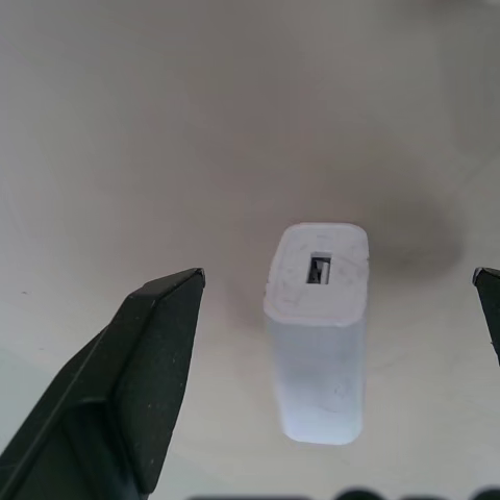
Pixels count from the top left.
the white charger at <317, 328> z-depth - 8.8 centimetres
the white charger at <317, 328> width across - 2.1 centimetres
length (the white charger at <317, 328>) - 6.1 centimetres
